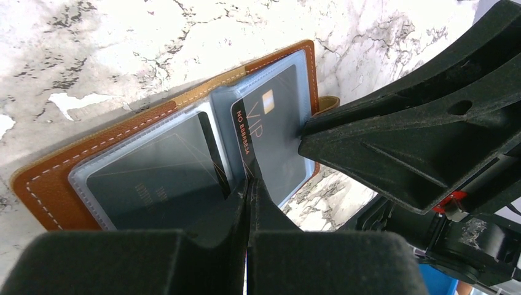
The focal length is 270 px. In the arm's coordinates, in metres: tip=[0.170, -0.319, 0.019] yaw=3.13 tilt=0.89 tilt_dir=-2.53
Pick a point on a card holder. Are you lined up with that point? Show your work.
Card holder: at (43, 184)
Going straight down, the gripper lands at: (236, 176)
Offset right in the image ≈ -0.084 m
Offset up in the image ≈ 0.033 m (as if seen from straight overhead; perspective puts the point's pixel below the landing spot)
Image right, in the arm's axes = (cos(yaw), sin(yaw)) = (cos(3.13), sin(3.13)) = (-1.000, 0.012)
Image up, in the arm's axes = (-sin(yaw), cos(yaw)) = (-0.012, -1.000)
Move = offset right × image right + offset up × image up = -0.084 × (-1.000, 0.012) + 0.033 × (-0.012, -1.000) = (0.084, -0.034) m
Goal = tip + move = (0.170, -0.319) + (0.084, -0.034) = (0.254, -0.353) m
Length of the move = √(0.084² + (-0.034)²) = 0.091 m
Lined up (within 0.02 m)? 0.091 ≥ 0.02, so no
